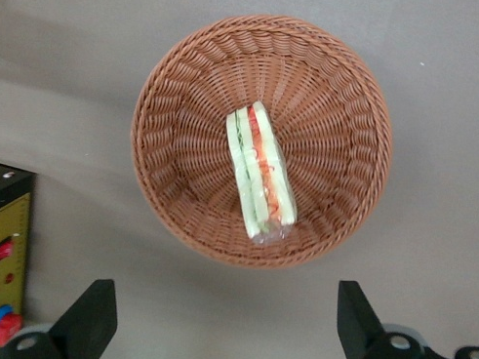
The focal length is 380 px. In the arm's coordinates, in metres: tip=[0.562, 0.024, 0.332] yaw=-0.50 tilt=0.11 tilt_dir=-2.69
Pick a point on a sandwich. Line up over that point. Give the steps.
Sandwich: at (259, 170)
Going straight down, the gripper lands at: (260, 155)
Offset right in the picture ~ 0.000 m
Offset up in the picture ~ -0.013 m
Picture right, in the arm's axes = (cos(yaw), sin(yaw)) = (cos(-0.50), sin(-0.50)) = (0.878, -0.479)
Picture up, in the arm's axes = (-sin(yaw), cos(yaw)) = (0.479, 0.878)
Move = offset right * picture right + offset up * picture up = 0.000 * (0.878, -0.479) + (-0.013) * (0.479, 0.878) = (-0.006, -0.011) m
New position = tip + move = (0.562, 0.024) + (-0.006, -0.011) = (0.556, 0.013) m
Distance to move = sqrt((-0.006)**2 + (-0.011)**2) = 0.013 m
Lined up before the move (within 0.02 m)? 0.013 < 0.02, so yes
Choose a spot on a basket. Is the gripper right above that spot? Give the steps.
Basket: at (334, 91)
Going straight down, the gripper lands at: (260, 155)
Offset right in the picture ~ 0.083 m
Offset up in the picture ~ 0.063 m
Picture right, in the arm's axes = (cos(yaw), sin(yaw)) = (cos(-0.50), sin(-0.50)) = (0.878, -0.479)
Picture up, in the arm's axes = (-sin(yaw), cos(yaw)) = (0.479, 0.878)
Move = offset right * picture right + offset up * picture up = 0.083 * (0.878, -0.479) + 0.063 * (0.479, 0.878) = (0.103, 0.016) m
New position = tip + move = (0.562, 0.024) + (0.103, 0.016) = (0.665, 0.040) m
Distance to move = sqrt(0.103**2 + 0.016**2) = 0.104 m
Lined up (within 0.02 m)? 0.104 >= 0.02, so no
